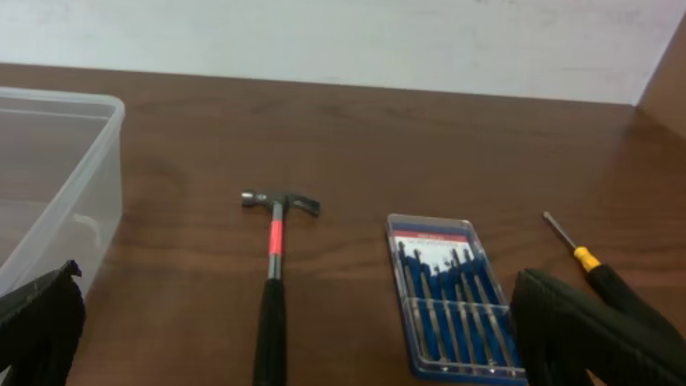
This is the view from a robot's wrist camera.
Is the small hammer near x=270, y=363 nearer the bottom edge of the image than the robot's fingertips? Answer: yes
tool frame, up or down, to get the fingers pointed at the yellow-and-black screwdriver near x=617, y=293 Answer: down
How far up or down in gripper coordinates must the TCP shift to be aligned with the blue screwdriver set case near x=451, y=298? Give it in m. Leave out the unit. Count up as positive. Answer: -0.158
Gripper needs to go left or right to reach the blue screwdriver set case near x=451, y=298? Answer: right
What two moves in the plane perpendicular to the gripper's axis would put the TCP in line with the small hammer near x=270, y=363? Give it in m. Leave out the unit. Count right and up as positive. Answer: -0.013, -0.154
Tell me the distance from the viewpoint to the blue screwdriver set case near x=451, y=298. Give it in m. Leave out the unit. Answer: 0.313
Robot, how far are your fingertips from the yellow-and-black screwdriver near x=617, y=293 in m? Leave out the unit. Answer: 0.332
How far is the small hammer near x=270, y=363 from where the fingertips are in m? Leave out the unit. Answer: 0.190
